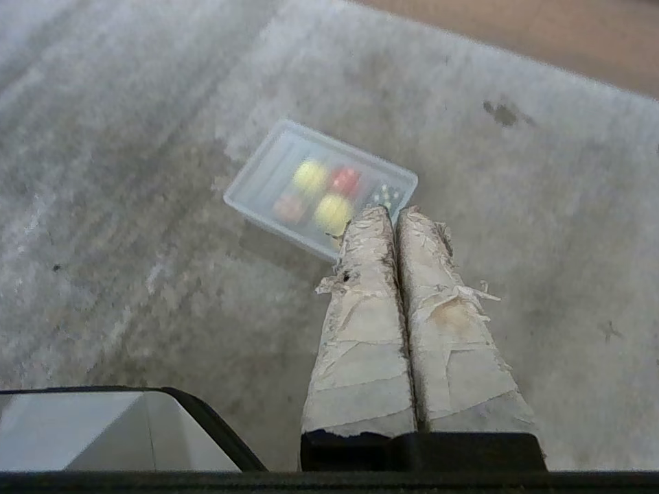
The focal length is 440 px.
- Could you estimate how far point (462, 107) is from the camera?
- about 81.0 centimeters
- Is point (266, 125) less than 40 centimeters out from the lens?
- no
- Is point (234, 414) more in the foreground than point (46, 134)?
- yes
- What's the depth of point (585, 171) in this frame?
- about 72.6 centimeters
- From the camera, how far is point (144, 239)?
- about 78.3 centimeters
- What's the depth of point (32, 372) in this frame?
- about 71.6 centimeters
